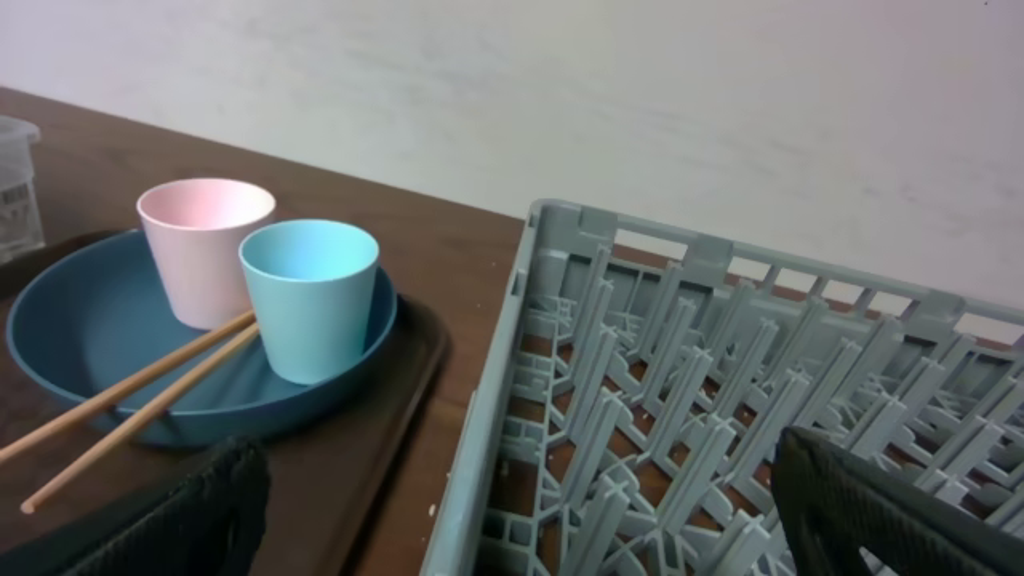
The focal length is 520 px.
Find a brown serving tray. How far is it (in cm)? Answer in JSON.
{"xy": [332, 458], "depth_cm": 28.3}
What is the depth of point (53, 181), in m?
0.485
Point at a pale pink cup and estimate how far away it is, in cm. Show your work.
Pixel: (200, 213)
Endpoints: (196, 179), (243, 310)
Span in the image = √((243 - 196)² + (310 - 179)²) = 139 px
Actual span ≈ 9.2 cm
Depth = focal length × actual span / span in the image = 520 × 9.2 / 139 = 34.4 cm
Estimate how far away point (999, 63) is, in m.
0.461
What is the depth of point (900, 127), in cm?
49.7
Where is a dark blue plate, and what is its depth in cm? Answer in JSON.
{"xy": [93, 327], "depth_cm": 30.8}
